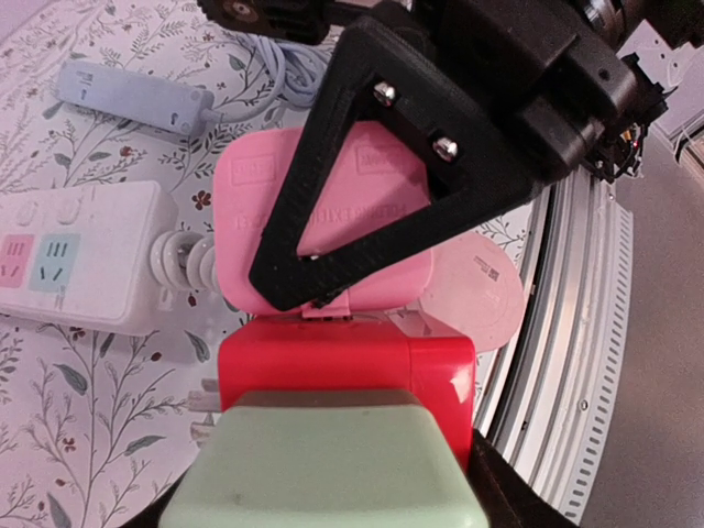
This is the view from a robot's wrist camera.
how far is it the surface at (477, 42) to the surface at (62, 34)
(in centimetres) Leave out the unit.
52.0
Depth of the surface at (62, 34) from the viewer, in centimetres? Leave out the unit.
31.9
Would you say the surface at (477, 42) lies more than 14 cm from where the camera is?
No
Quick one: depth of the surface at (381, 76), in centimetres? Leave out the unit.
8.5
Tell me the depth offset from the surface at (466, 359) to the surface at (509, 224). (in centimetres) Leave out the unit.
26.8
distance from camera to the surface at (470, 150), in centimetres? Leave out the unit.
8.4
